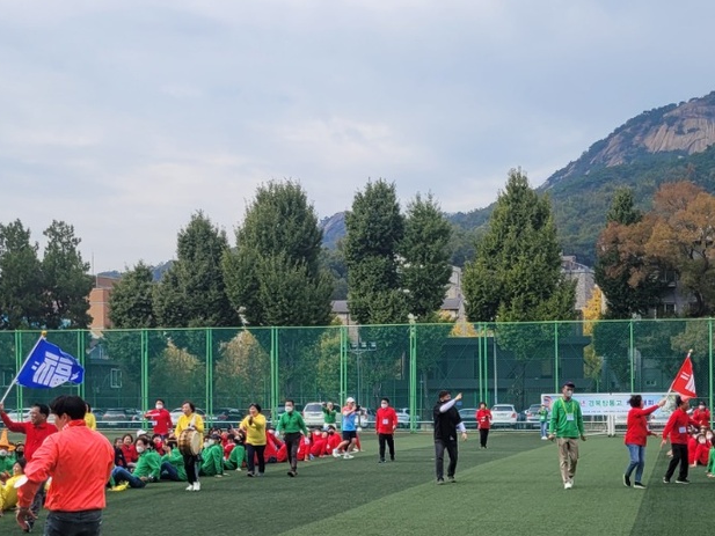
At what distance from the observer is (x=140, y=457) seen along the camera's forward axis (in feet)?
76.7

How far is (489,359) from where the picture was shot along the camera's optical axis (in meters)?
41.2

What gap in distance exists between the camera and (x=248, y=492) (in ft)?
68.4

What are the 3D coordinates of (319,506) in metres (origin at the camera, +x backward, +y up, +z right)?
(-18.27, -3.61, -0.58)

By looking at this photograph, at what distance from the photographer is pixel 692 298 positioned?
189 feet

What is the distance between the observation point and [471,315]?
193 ft

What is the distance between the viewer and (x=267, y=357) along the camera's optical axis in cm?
4293

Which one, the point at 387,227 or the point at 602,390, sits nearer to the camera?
the point at 602,390

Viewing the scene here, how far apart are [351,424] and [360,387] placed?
406 inches

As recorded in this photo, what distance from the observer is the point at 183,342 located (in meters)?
43.1

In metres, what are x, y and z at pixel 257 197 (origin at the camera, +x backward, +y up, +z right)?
(-64.11, 3.57, -5.13)

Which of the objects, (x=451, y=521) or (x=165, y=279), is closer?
(x=451, y=521)

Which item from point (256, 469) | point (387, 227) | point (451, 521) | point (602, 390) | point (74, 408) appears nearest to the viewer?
point (74, 408)

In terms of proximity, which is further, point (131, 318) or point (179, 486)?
point (131, 318)

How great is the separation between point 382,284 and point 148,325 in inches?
551

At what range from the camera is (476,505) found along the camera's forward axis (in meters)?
17.9

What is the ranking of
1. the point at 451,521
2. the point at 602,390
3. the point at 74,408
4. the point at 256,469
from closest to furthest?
the point at 74,408 < the point at 451,521 < the point at 256,469 < the point at 602,390

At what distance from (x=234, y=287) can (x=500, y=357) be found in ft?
78.7

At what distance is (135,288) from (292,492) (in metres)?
48.7

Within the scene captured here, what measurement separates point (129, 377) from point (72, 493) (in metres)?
35.1

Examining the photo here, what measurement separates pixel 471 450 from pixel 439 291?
33061 mm

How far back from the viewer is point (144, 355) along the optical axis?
4302cm

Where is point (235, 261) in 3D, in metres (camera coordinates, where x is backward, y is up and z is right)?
(-62.68, 0.30, -6.16)
